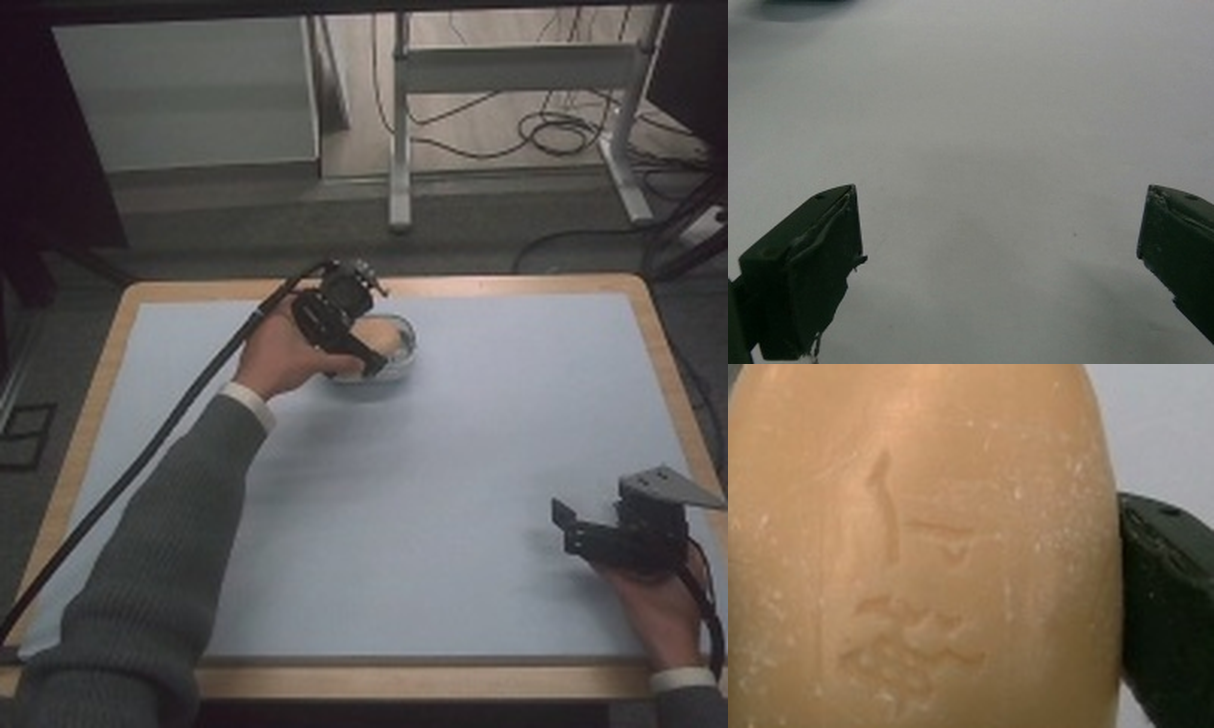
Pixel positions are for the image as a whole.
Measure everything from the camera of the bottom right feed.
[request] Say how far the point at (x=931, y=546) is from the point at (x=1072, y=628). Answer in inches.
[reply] 0.9 inches.
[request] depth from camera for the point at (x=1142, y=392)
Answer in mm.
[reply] 224 millimeters.
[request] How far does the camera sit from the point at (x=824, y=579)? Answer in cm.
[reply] 8.1 centimeters.
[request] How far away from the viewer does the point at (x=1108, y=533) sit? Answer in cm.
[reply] 9.7 centimeters.
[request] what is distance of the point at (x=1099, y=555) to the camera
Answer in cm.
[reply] 9.5 centimeters.
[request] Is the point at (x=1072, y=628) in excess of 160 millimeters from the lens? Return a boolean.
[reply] False
